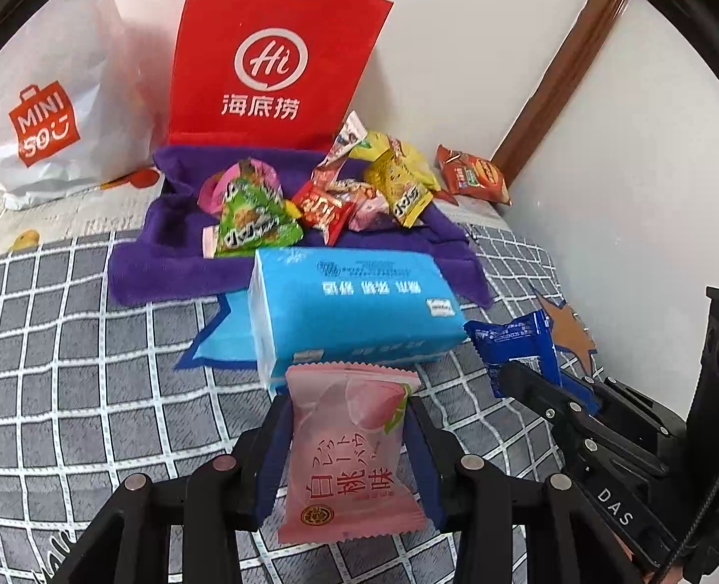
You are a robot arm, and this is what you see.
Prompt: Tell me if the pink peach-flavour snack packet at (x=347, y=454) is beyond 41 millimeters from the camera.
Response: Yes.

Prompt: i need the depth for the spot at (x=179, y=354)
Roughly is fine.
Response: 189 millimeters.

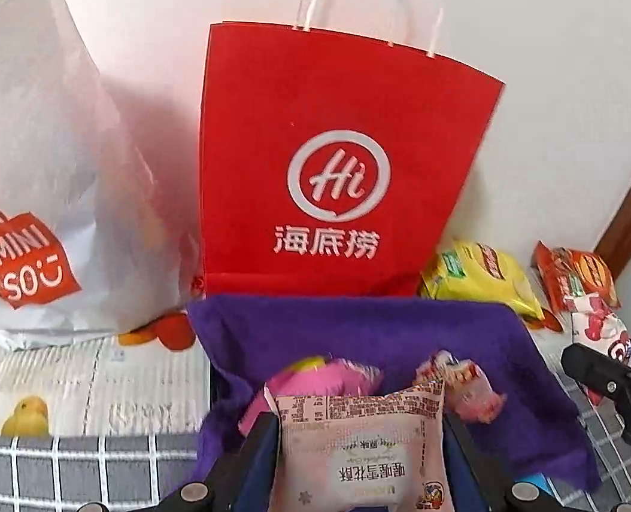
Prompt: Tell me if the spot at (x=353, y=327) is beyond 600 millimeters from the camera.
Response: No.

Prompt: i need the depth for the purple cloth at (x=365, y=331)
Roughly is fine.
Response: 356 millimeters.

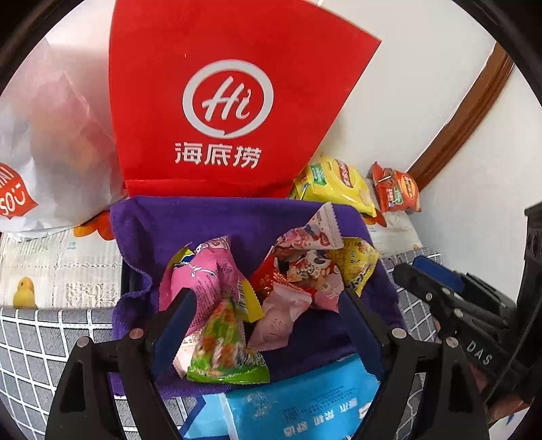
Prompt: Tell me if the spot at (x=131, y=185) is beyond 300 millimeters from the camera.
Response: No.

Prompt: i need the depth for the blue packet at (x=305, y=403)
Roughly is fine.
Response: 130 millimeters.

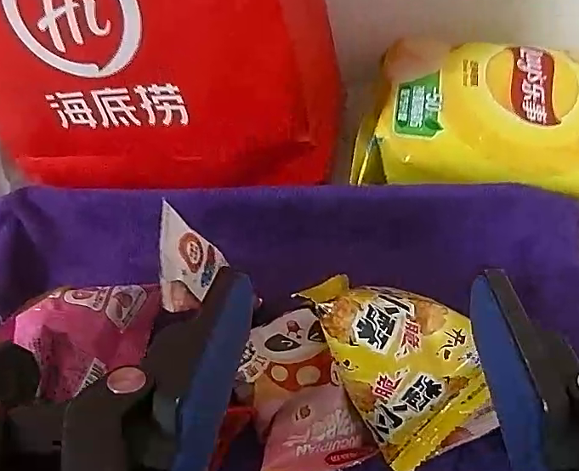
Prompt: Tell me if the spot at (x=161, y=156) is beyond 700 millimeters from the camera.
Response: No.

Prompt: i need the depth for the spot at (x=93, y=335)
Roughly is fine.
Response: 242 millimeters.

